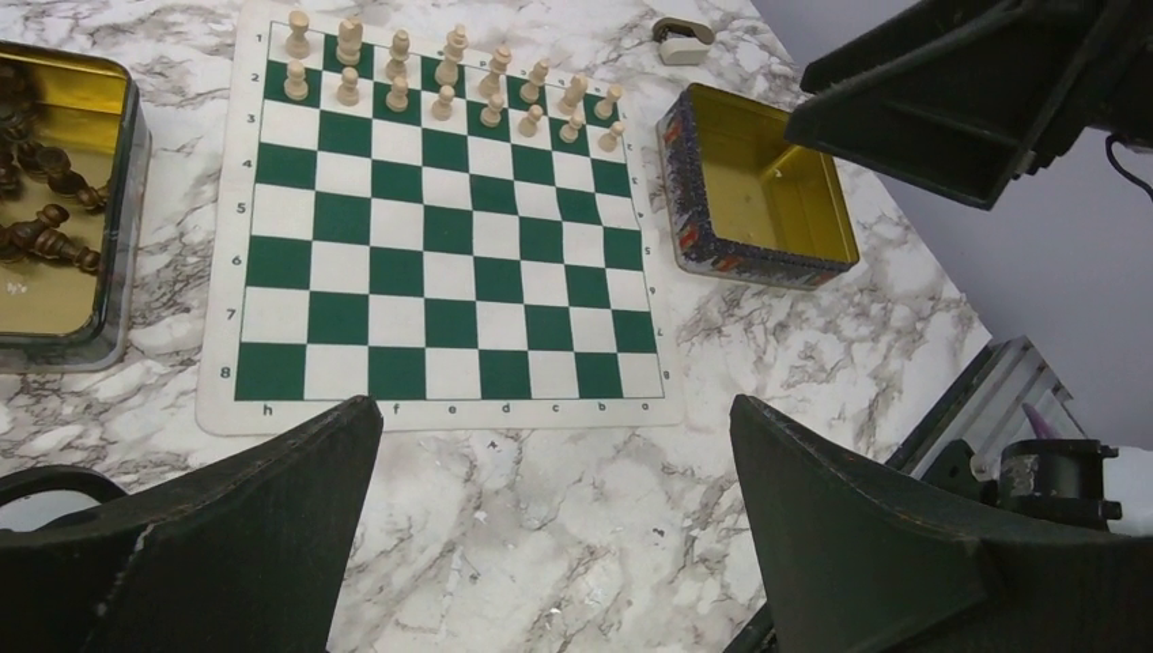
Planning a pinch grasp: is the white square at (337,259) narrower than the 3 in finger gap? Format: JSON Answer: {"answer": true}
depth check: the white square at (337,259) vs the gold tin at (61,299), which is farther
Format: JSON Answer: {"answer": "white square"}
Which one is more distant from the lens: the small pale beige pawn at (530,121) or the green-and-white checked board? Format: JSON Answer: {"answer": "small pale beige pawn"}
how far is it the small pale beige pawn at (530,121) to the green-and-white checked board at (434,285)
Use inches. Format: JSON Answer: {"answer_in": 6.8}
